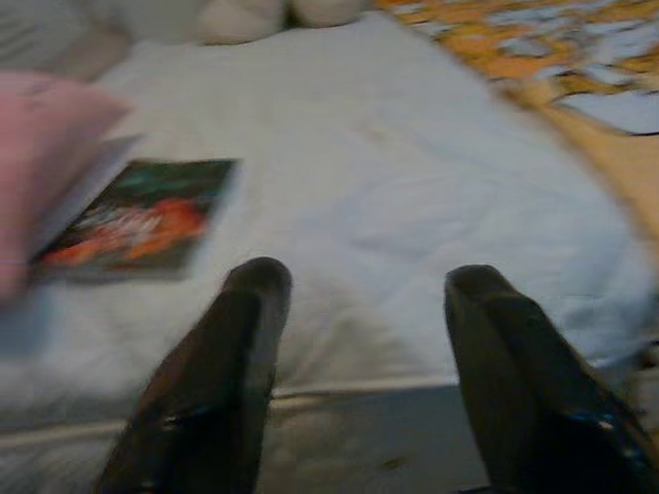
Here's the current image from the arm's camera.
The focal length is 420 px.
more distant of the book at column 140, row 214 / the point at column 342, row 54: the point at column 342, row 54
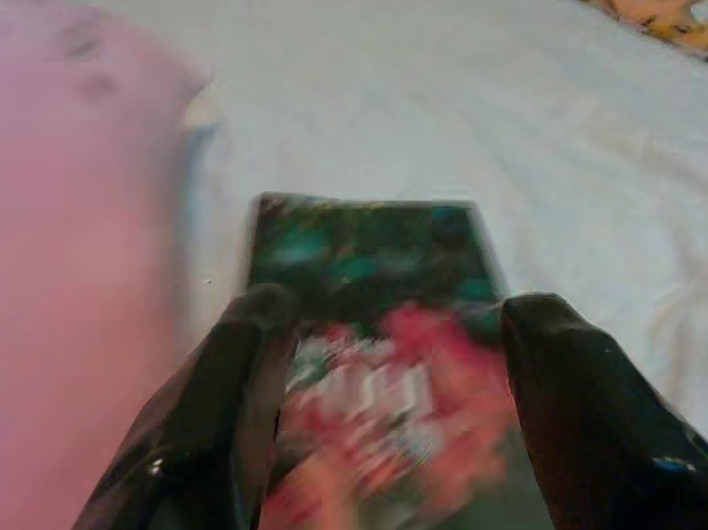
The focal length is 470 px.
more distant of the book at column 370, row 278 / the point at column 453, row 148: the point at column 453, row 148
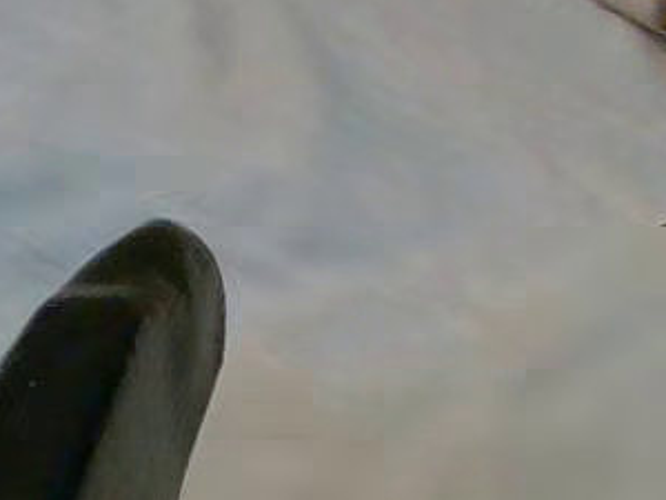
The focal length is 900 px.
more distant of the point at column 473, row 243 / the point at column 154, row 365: the point at column 473, row 243
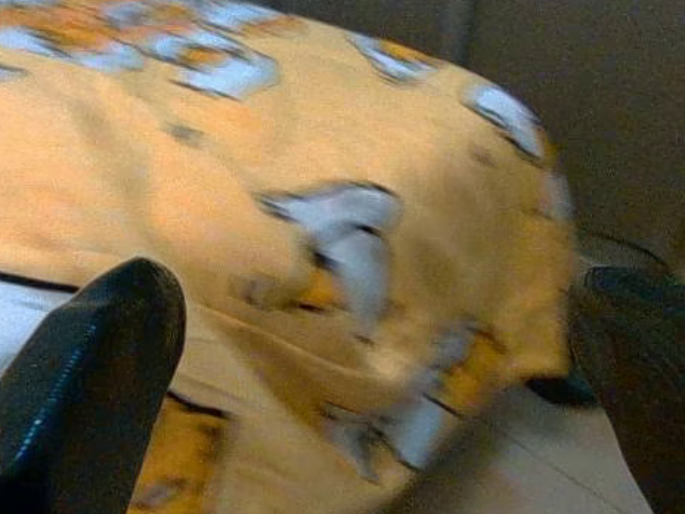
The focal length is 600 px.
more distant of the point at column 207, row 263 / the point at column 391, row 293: the point at column 391, row 293
